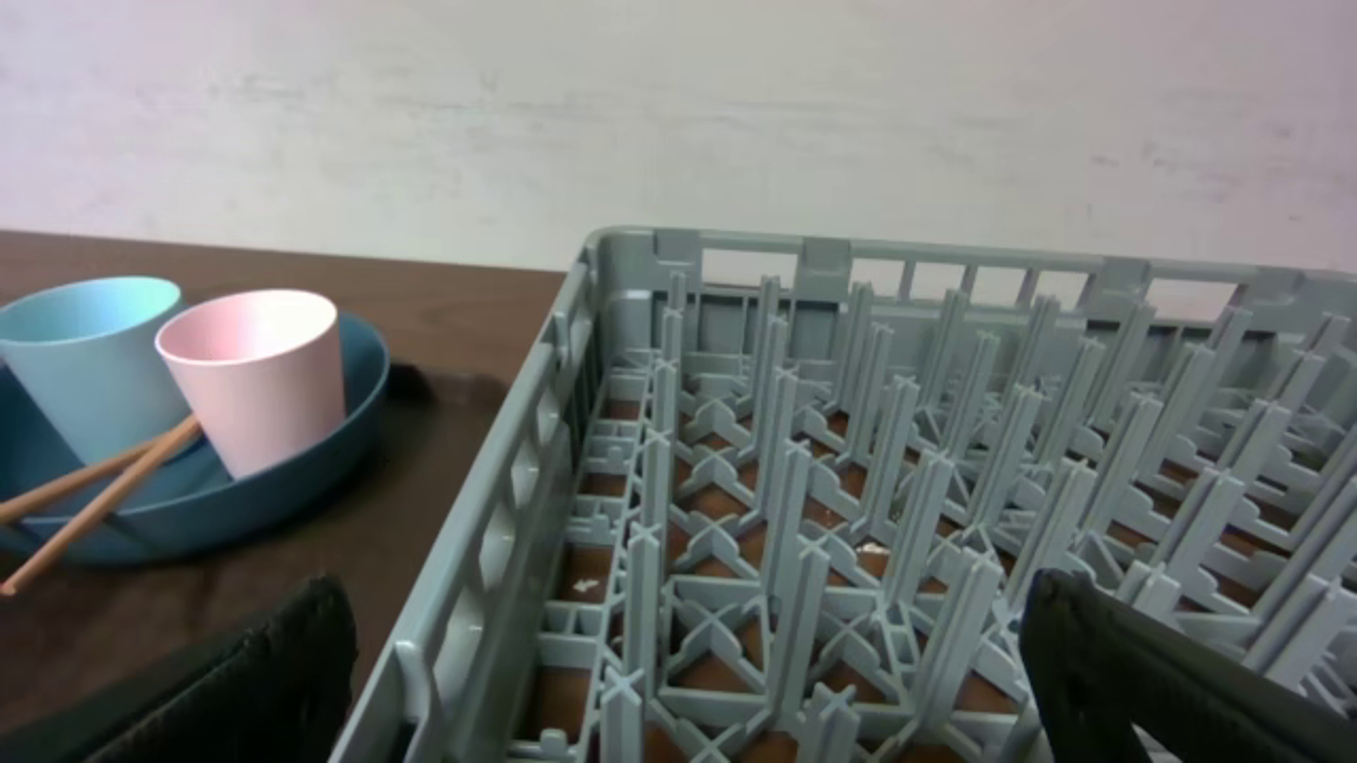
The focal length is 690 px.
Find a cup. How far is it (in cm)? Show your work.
Location: (242, 395)
Endpoints: (194, 409), (336, 328)
Span in pixels = sqrt((336 - 194)**2 + (409 - 328)**2) = 163 px
Actual span ~ 7.2 cm
Depth = focal length * actual span / span in pixels = 690 * 7.2 / 163 = 30.5 cm
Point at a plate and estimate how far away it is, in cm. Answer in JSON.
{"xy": [196, 509], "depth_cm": 28.3}
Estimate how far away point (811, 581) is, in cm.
21.9
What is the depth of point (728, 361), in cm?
44.6
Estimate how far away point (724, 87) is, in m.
0.535
